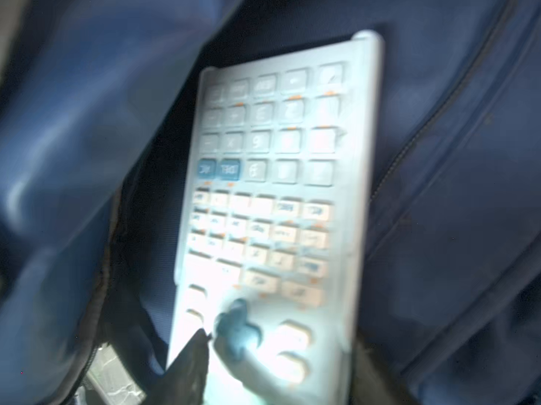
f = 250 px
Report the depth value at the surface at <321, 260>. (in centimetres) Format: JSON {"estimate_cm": 8.5}
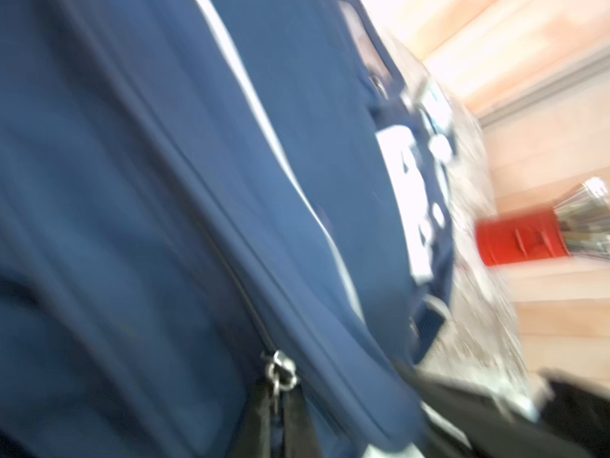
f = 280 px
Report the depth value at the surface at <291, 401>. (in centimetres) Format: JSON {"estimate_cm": 7.8}
